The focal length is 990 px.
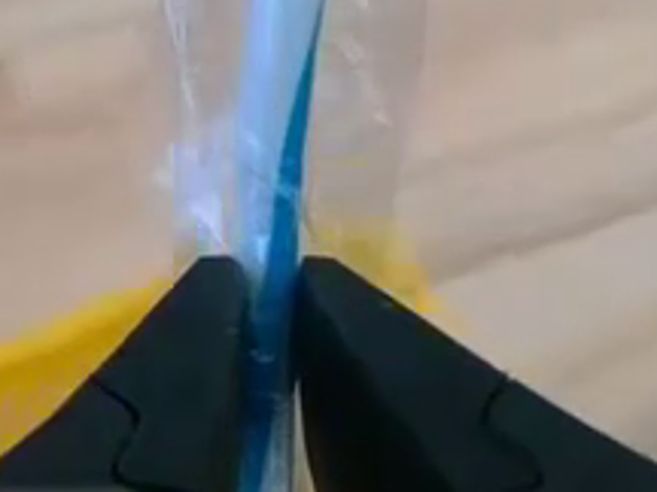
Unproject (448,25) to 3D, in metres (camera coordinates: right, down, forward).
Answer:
(0.034, -0.064, 0.289)

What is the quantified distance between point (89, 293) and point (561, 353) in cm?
11.3

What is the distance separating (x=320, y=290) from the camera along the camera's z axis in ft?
0.320

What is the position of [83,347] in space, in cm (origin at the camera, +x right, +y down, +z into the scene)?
(-3.9, 1.6, 15.3)

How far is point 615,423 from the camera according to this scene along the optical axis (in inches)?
9.66

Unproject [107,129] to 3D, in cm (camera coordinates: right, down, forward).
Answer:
(-5.4, -2.8, 23.4)

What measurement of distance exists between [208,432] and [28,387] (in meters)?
0.090

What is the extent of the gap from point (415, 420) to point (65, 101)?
183 millimetres

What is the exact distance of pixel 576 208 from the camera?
0.892 ft

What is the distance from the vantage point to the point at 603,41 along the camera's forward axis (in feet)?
1.009

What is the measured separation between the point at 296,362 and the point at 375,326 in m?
0.019

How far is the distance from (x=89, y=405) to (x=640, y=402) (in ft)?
0.659

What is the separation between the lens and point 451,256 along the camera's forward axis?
25.2 centimetres

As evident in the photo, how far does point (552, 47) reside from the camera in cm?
29.9

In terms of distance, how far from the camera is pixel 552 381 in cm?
24.5

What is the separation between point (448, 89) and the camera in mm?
277

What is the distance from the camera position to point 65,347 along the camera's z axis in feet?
0.492
